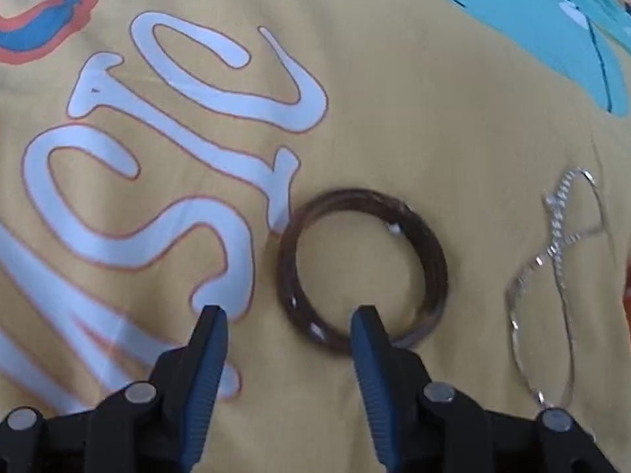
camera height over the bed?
approximately 14.4 centimetres

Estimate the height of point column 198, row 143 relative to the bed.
approximately 0.0 centimetres

